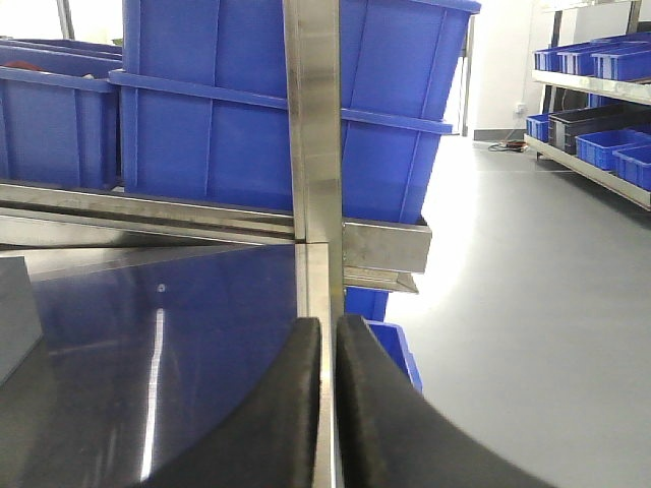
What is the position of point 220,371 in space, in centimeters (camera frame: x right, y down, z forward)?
(-8.3, 11.6, 40.1)

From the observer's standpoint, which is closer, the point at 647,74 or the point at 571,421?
the point at 571,421

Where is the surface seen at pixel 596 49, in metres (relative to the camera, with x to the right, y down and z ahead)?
(1.857, -1.210, 3.465)

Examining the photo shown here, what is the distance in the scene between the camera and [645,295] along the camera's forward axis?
83.97 inches

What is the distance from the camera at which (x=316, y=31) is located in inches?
22.62

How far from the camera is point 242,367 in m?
0.405

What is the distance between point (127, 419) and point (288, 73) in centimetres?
40.9

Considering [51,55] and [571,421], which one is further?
[571,421]

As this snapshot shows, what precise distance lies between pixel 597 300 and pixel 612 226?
963 mm

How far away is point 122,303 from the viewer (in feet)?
1.678

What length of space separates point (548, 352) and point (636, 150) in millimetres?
1786

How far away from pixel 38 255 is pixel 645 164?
116.86 inches

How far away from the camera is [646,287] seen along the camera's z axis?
219.8 centimetres

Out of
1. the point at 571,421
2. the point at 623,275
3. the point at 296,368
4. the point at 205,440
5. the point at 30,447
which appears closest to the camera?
the point at 205,440

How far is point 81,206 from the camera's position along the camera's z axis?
0.705 meters

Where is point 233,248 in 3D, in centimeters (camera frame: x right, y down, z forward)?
(-11.7, 2.9, 65.0)

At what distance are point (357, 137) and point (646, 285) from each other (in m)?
2.065

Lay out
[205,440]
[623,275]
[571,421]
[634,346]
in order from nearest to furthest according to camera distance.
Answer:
[205,440] → [571,421] → [634,346] → [623,275]

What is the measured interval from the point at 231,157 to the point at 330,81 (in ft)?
0.677

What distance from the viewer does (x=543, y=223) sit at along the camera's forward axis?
293.9 centimetres

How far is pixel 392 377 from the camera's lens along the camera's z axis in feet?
0.288

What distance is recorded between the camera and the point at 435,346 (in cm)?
183.3

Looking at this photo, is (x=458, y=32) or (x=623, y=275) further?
(x=623, y=275)
